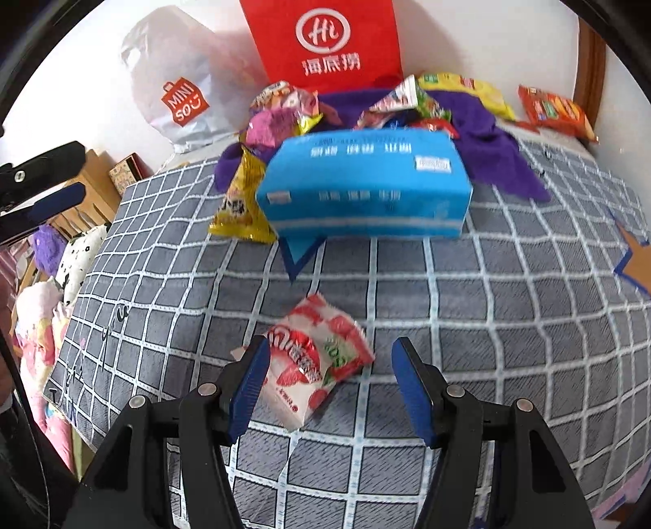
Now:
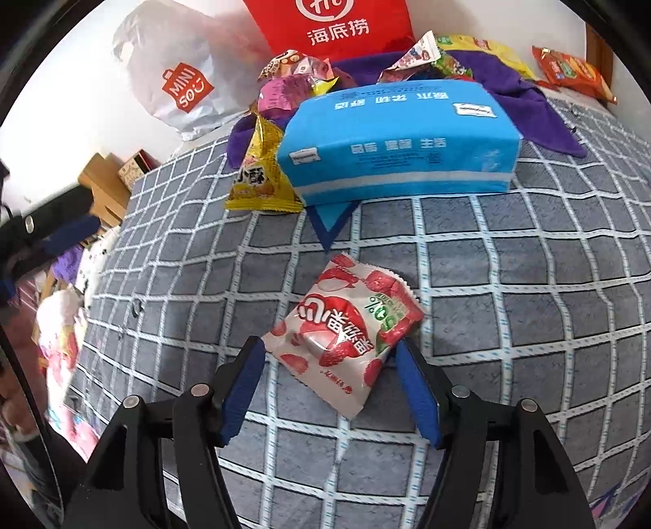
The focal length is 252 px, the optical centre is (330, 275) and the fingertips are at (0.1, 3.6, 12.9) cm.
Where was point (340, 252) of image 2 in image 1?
[303, 282]
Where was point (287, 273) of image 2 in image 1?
[257, 297]
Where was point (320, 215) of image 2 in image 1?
[290, 247]
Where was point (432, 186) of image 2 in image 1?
[390, 229]
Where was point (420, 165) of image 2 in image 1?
[380, 211]
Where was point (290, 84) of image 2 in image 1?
[278, 118]
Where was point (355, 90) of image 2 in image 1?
[332, 135]
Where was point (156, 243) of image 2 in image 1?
[143, 253]
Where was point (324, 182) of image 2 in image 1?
[295, 219]
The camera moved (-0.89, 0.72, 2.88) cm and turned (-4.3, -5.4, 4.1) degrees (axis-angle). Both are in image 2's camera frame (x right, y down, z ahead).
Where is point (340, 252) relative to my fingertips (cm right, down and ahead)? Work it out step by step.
Same point in image 1: (303, 282)
Lens distortion: small
Without the rotation = (303, 282) rotated by (4.3, 5.4, -4.1) degrees = (327, 264)
Shift in x = 327 - 340 = -13 px
Pixels from centre = 327 - 330 = -3 px
Depth = (focal length × move right - pixels from centre × move ahead) / shift = (252 × (-0.89) - (-3) × 2.88) / (-13) = (-224.28 - (-8.64)) / (-13) = -215.64 / (-13) = 16.6 cm
Right of the camera = (x - centre x) × depth / focal length = (340 - 330) × 16.6 / 252 = 0.7 cm
Down from the camera = (y - centre y) × depth / focal length = (252 - 275) × 16.6 / 252 = -1.5 cm
From the fingertips = (right, down, depth) - fingertips = (0.7, -1.5, 16.6) - (0.1, 3.6, 12.9) = (0.6, -5.1, 3.7) cm
Is that point where the fingertips would close? no
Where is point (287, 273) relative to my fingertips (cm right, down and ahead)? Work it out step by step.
Same point in image 1: (257, 297)
Lens distortion: small
Without the rotation = (257, 297) rotated by (4.3, 5.4, -4.1) degrees = (283, 282)
Shift in y = 282 - 273 = 9 px, too small to triangulate
Depth by eye ≈ 16.5 cm
Right of the camera = (x - centre x) × depth / focal length = (287 - 330) × 16.5 / 252 = -2.8 cm
Down from the camera = (y - centre y) × depth / focal length = (273 - 275) × 16.5 / 252 = -0.1 cm
From the fingertips = (right, down, depth) - fingertips = (-2.8, -0.1, 16.5) - (0.1, 3.6, 12.9) = (-2.9, -3.7, 3.6) cm
Is that point where the fingertips would close? no
